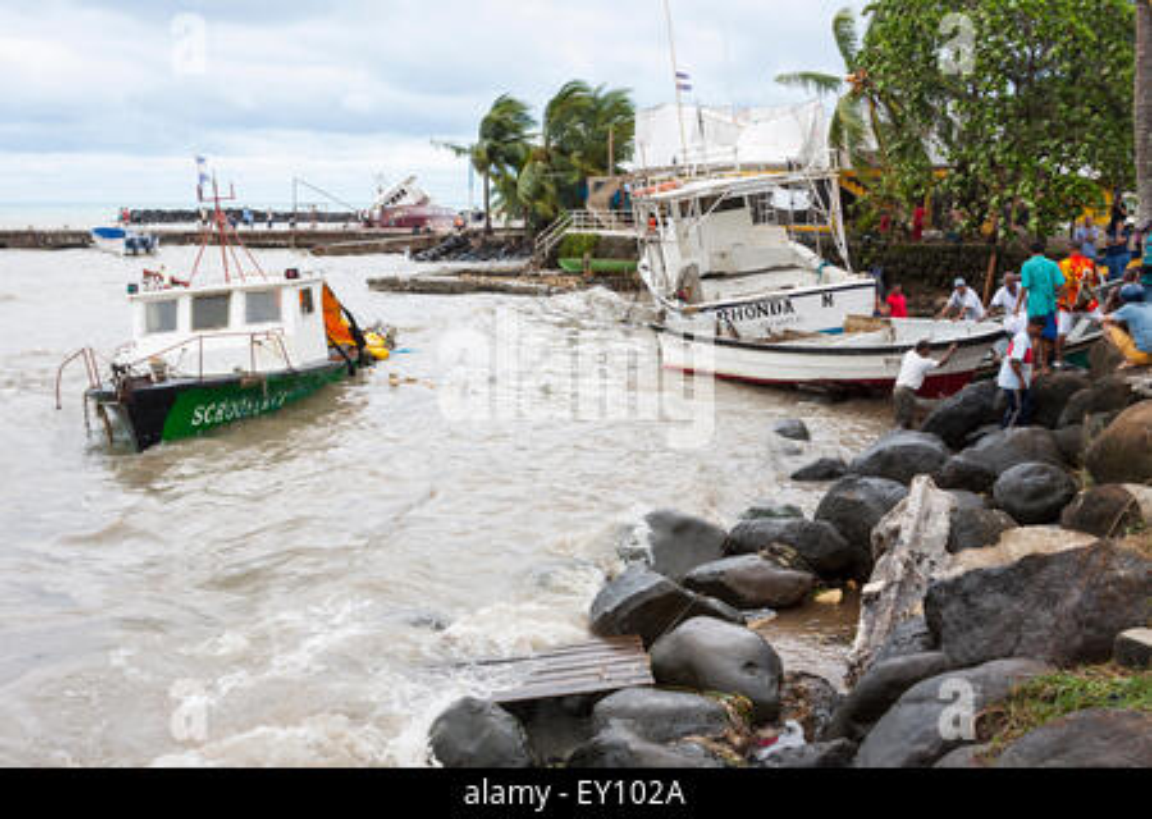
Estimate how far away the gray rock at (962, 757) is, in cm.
442.6
